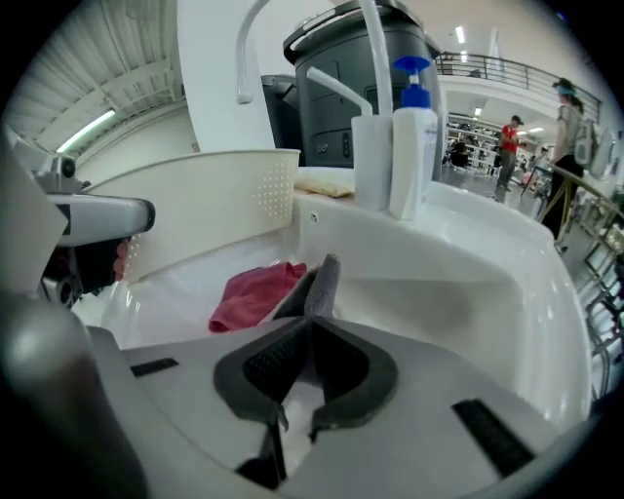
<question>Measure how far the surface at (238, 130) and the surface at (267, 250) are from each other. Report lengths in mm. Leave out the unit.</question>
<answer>424</answer>
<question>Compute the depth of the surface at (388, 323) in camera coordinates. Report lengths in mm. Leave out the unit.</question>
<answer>199</answer>
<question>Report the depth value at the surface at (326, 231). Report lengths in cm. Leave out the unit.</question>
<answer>24.9</answer>
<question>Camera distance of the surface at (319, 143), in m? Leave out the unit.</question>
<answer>0.522</answer>
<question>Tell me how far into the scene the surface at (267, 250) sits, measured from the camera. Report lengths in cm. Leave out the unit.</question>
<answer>31.0</answer>
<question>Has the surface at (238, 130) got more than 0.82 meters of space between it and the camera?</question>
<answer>No</answer>
